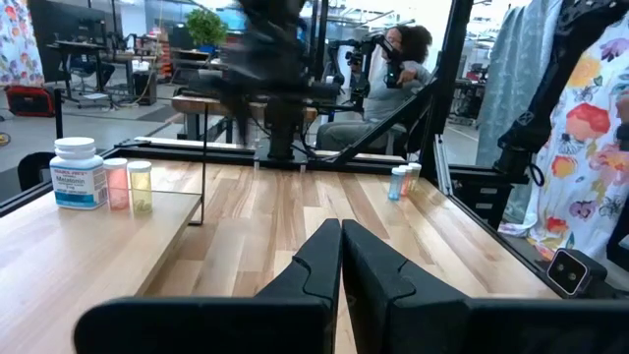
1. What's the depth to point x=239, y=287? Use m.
0.366
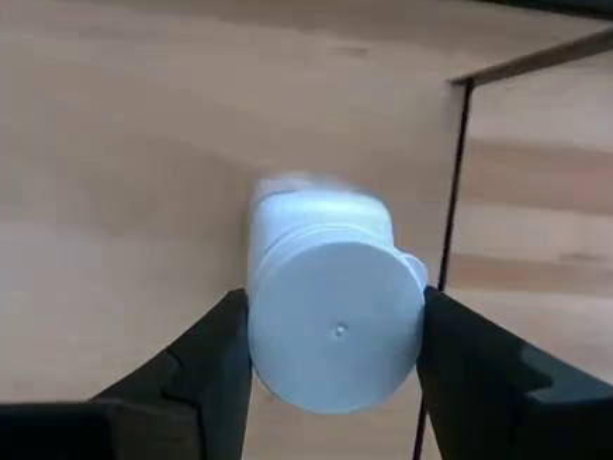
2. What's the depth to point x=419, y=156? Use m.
0.213
